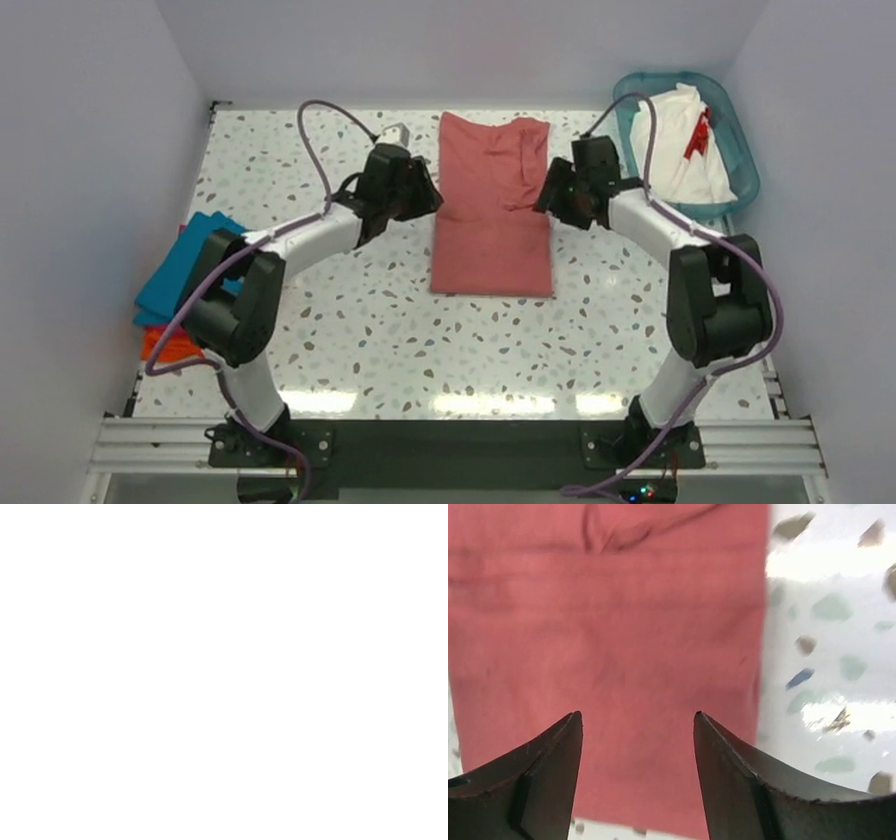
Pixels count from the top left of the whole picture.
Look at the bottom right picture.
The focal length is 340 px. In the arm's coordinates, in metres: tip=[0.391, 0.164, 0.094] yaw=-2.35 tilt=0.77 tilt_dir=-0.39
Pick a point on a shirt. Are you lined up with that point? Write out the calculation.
Shirt: pixel (607, 633)
Going straight down, the gripper lands at: (680, 687)
Offset right in the image ≈ -0.051 m
Offset up in the image ≈ 0.035 m
Image right, in the arm's axes = (cos(yaw), sin(yaw)) = (cos(-2.35), sin(-2.35)) = (-0.703, -0.711)
Image up, in the arm's axes = (-sin(yaw), cos(yaw)) = (0.711, -0.703)
Move = offset right · image right + offset up · image up = -0.051 · (-0.703, -0.711) + 0.035 · (0.711, -0.703) = (0.061, 0.012) m
New position = tip + move = (0.391, 0.164) + (0.061, 0.012) = (0.452, 0.176) m
Distance to move = √(0.061² + 0.012²) = 0.062 m
Lined up (within 0.02 m)? 0.062 ≥ 0.02, so no
